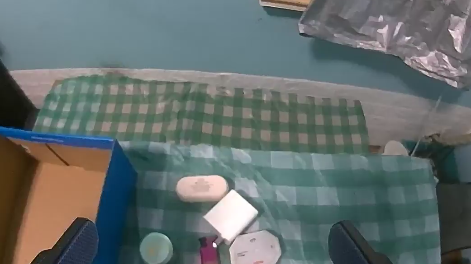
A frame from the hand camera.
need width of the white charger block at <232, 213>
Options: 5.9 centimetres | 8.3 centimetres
5.9 centimetres
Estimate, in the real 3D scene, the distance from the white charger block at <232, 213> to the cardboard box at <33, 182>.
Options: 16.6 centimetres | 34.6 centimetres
34.6 centimetres
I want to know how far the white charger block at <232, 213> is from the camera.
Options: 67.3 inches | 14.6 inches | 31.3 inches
14.6 inches
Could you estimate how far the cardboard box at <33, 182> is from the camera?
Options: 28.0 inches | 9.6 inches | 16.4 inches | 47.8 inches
16.4 inches
